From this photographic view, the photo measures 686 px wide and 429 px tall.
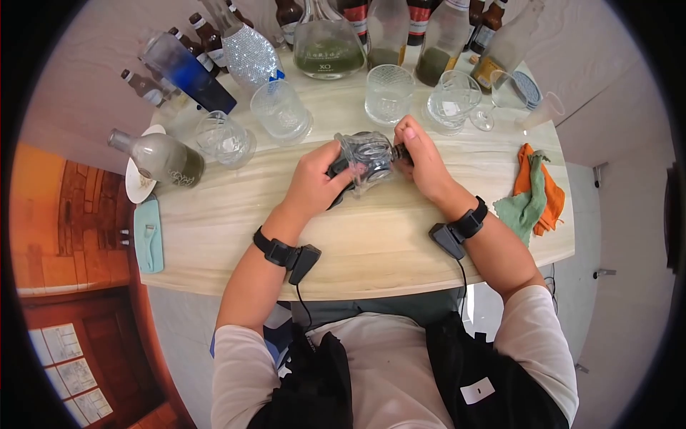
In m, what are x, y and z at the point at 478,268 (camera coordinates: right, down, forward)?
(0.232, 0.087, 0.329)

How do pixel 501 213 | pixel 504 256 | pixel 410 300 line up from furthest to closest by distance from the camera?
pixel 410 300 → pixel 501 213 → pixel 504 256

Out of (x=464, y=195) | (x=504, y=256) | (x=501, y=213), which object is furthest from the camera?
(x=501, y=213)

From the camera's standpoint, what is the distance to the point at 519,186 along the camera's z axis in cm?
34.0

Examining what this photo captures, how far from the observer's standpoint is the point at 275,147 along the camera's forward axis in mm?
402

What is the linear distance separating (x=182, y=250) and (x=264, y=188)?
254 millimetres

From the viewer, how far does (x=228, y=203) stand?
0.40 meters

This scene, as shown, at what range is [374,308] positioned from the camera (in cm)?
47.9

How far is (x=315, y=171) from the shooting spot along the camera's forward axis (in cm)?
28.6

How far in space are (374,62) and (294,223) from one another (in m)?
0.34

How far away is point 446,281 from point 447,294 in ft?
0.45

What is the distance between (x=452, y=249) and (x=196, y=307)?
1.46 meters

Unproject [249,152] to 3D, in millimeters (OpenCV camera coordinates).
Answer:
(-191, -130, 392)

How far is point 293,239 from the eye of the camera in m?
0.34

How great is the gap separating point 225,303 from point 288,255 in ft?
0.48

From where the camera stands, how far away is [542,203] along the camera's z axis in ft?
1.00

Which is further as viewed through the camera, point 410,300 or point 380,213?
point 410,300

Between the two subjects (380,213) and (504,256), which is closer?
(504,256)

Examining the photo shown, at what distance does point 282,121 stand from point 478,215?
1.189 feet

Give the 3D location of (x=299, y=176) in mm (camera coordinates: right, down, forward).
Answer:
(-64, -58, 299)

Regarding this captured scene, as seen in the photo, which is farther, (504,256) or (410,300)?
(410,300)

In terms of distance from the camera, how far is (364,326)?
43.8 cm

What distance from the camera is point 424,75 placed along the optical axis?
36.5 cm
